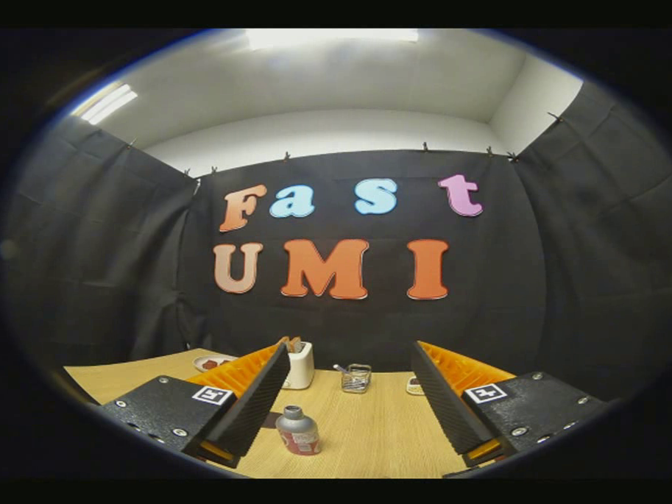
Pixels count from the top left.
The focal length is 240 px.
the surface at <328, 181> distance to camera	110.0 cm
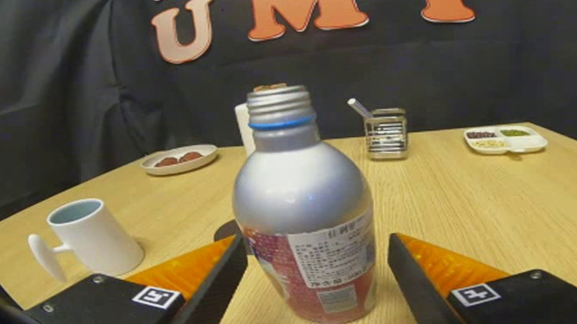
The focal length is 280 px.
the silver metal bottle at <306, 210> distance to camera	11.8 cm
